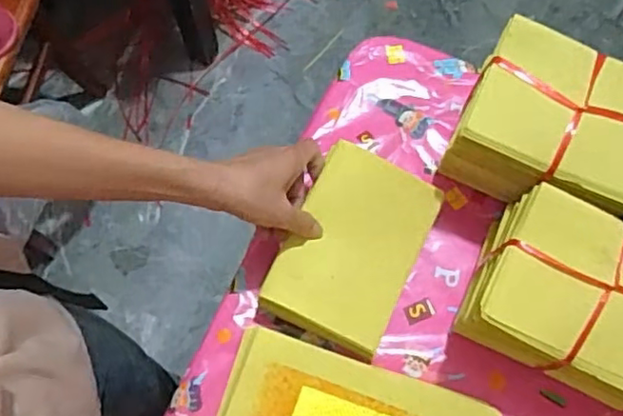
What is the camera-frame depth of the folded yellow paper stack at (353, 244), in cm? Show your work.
Opposite edges: (392, 163), (309, 332)
Real span parallel to the image plane ≈ 17.4 cm
Span in the image = √((392 - 309)² + (332 - 163)²) = 188 px
Focal length ≈ 630 px
Depth = focal length × real span / span in the image = 630 × 17.4 / 188 = 58.3 cm
